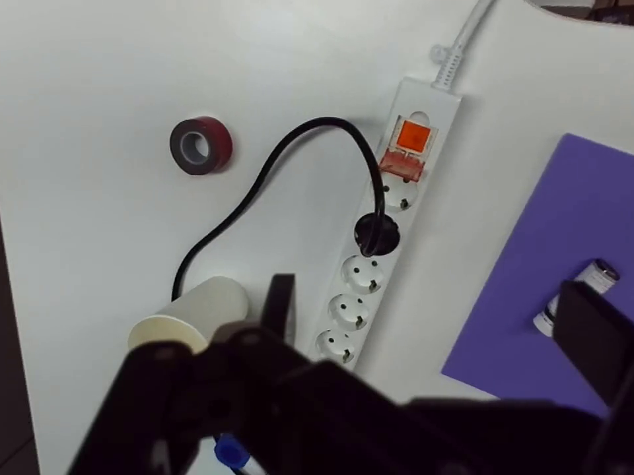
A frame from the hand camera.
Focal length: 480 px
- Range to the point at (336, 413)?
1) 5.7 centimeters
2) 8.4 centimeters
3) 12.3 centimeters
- 2)
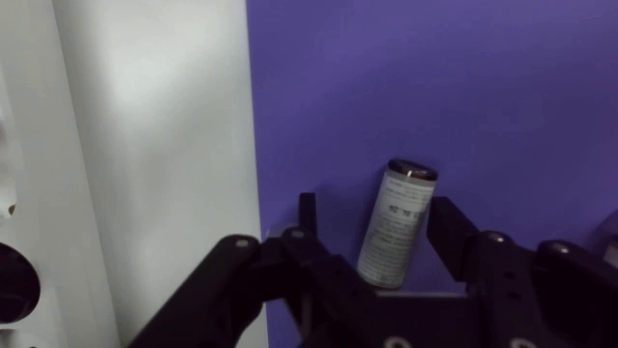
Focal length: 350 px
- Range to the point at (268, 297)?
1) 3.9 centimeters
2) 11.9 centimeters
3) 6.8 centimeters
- 2)
